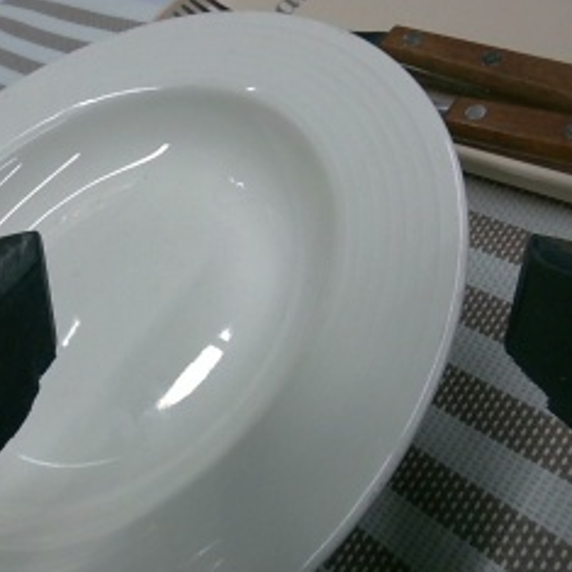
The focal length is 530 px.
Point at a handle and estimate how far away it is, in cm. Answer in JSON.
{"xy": [519, 79], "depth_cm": 15.4}
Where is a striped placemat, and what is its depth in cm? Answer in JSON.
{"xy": [502, 500], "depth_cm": 11.3}
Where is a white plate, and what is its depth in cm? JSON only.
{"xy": [217, 156], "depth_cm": 18.4}
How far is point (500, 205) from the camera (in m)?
0.151
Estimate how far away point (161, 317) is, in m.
0.162
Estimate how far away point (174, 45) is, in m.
0.196
